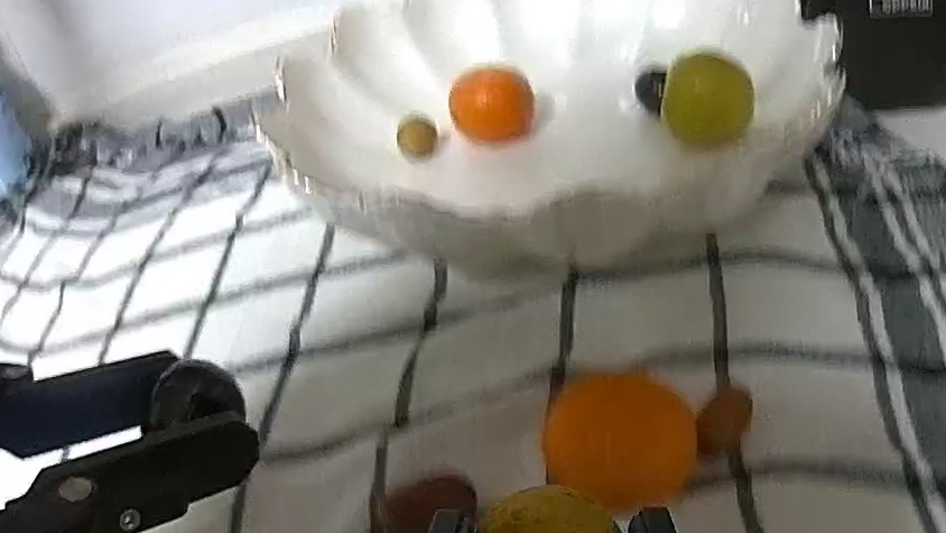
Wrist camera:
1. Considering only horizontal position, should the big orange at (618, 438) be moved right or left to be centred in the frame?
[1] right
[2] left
[2]
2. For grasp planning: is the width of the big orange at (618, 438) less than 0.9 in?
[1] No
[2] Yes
[1]
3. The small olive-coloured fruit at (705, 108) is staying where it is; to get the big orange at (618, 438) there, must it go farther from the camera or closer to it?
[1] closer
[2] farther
[2]
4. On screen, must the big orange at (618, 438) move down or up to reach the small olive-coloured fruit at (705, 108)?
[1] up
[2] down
[1]
